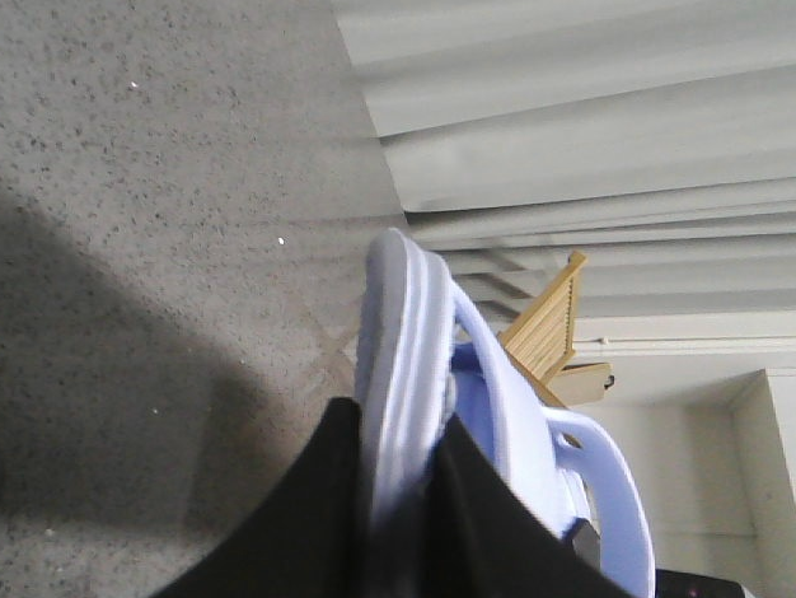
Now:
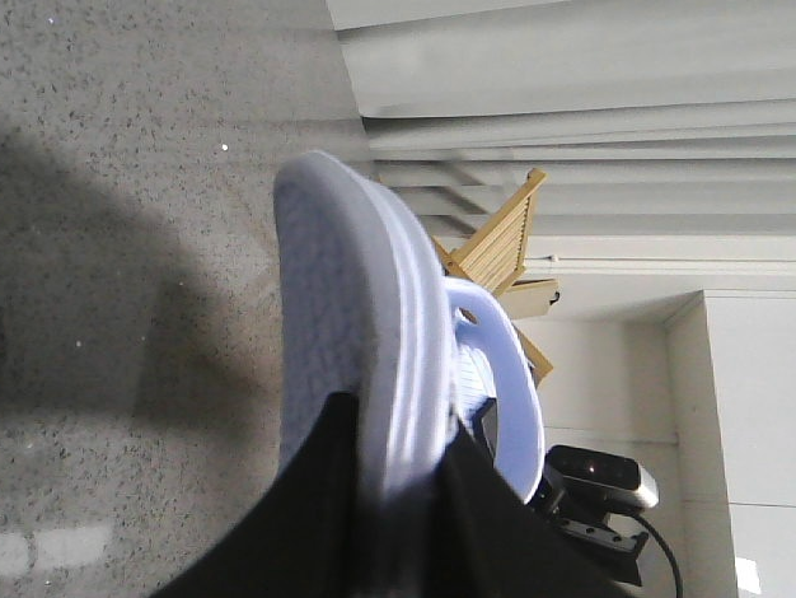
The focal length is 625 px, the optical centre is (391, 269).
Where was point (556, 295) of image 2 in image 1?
[610, 379]
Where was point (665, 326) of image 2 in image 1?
[729, 408]
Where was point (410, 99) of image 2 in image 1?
[449, 193]
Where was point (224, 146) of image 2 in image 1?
[281, 241]
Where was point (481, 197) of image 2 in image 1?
[524, 282]
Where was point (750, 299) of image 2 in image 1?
out of view
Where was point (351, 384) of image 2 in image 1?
moved
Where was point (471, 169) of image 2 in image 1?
[512, 256]
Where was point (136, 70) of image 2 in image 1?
[209, 179]
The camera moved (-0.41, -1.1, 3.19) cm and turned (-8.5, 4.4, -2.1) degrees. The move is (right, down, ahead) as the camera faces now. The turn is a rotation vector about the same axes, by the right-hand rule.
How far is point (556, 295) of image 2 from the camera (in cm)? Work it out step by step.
In image 1: (610, 379)
Lens distortion: small
Without the rotation = (610, 379) rotated by (8.5, -4.4, 2.1) degrees = (552, 290)
Disparity in y = 290 − 295 = -5 px, too small to triangulate
Depth ≈ 160.9 cm
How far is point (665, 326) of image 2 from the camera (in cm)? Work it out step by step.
In image 1: (729, 408)
Lens distortion: small
Without the rotation = (729, 408) rotated by (8.5, -4.4, 2.1) degrees = (659, 320)
Disparity in x = 659 − 665 = -6 px, too small to triangulate
Depth ≈ 176.9 cm
